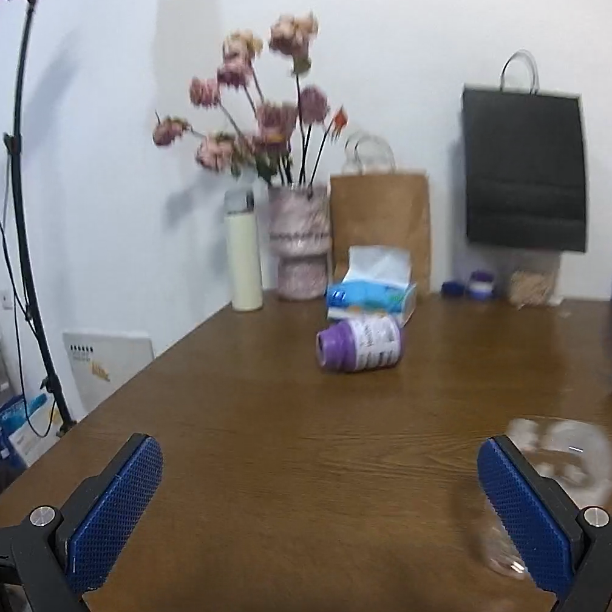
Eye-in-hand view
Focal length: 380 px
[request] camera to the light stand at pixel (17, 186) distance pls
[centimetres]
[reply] 56.6
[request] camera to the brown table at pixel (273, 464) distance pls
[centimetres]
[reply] 30.2
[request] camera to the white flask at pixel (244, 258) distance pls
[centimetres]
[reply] 69.0
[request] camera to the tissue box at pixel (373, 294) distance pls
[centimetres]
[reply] 60.4
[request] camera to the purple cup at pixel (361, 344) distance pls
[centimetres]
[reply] 43.2
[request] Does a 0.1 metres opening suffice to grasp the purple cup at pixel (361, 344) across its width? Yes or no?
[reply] Yes
